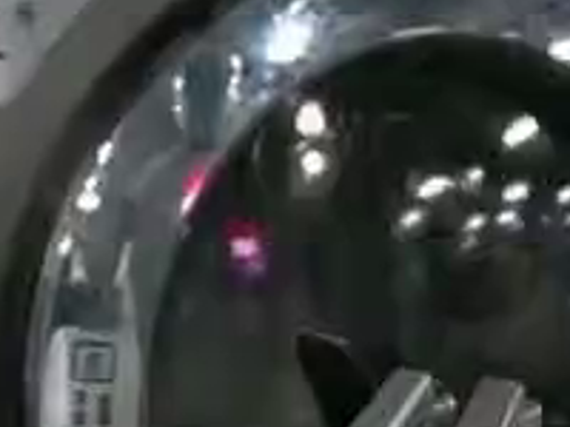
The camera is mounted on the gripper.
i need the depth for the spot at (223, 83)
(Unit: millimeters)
Maybe 607 mm.
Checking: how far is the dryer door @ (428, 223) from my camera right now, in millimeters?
Looks like 708 mm.
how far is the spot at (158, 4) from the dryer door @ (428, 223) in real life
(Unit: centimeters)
Just about 25.3 cm.
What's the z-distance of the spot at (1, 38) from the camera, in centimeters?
56.6 cm or so.
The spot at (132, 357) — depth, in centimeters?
About 57.6 cm.
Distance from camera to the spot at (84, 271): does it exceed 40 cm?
yep
